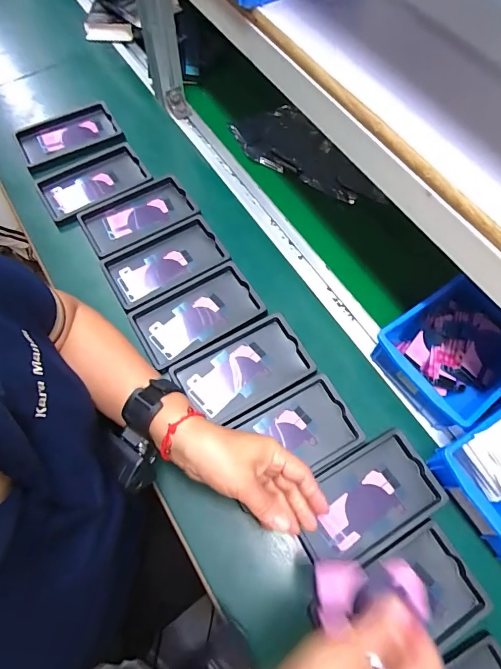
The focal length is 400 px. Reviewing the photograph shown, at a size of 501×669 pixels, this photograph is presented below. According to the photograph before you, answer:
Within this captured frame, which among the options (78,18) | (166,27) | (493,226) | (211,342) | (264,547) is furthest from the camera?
(78,18)

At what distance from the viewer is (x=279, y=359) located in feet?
1.625

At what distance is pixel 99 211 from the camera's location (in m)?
0.579

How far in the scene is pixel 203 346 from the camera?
492 mm

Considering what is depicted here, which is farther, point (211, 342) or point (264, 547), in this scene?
point (211, 342)

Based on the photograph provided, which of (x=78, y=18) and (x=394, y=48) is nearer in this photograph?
(x=394, y=48)

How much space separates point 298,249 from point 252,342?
16.6cm

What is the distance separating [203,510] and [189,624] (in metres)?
0.370

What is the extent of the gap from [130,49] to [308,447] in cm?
79.1

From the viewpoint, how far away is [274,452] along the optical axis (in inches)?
13.83

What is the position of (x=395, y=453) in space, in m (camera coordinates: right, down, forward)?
(0.165, 0.135, 0.448)

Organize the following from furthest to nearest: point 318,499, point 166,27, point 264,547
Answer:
point 166,27, point 264,547, point 318,499

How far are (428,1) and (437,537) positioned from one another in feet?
1.981

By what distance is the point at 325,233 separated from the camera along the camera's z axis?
0.597 metres

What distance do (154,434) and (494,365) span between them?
1.349ft

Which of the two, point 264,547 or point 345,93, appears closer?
point 345,93

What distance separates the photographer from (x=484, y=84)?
1.225ft

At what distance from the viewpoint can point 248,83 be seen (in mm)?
819

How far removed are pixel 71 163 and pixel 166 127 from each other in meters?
0.173

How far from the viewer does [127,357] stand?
1.363ft

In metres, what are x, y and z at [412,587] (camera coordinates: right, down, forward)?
(0.123, 0.192, 0.300)

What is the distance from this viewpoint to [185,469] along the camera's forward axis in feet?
1.167

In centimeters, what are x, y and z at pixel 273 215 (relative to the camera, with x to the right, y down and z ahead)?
(3.4, -18.0, 59.9)
